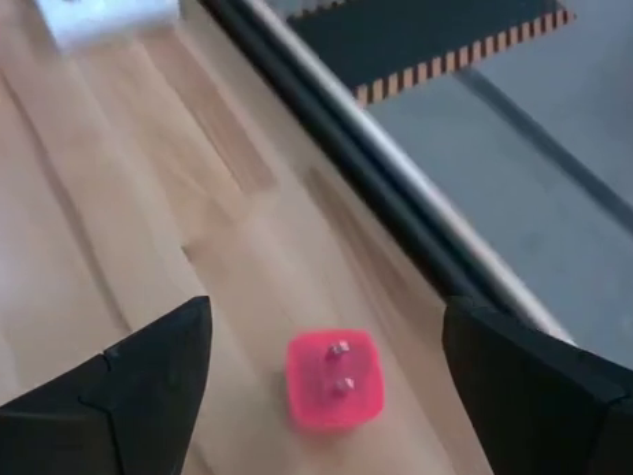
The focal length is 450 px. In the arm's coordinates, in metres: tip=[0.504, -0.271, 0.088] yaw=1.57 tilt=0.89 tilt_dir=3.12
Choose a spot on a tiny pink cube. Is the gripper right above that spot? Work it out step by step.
Tiny pink cube: at (334, 381)
Going straight down, the gripper lands at: (320, 378)
Error right in the image ≈ 0.005 m
Error up in the image ≈ -0.001 m
Image right, in the arm's axes = (cos(yaw), sin(yaw)) = (cos(1.57), sin(1.57)) = (0.001, 1.000)
Image up, in the arm's axes = (-sin(yaw), cos(yaw)) = (-1.000, 0.001)
Move = error right · image right + error up · image up = 0.005 · (0.001, 1.000) + (-0.001) · (-1.000, 0.001) = (0.001, 0.005) m
New position = tip + move = (0.504, -0.271) + (0.001, 0.005) = (0.505, -0.266) m
Distance to move = √(0.001² + 0.005²) = 0.005 m
Lined up (within 0.02 m)? 0.005 < 0.02, so yes
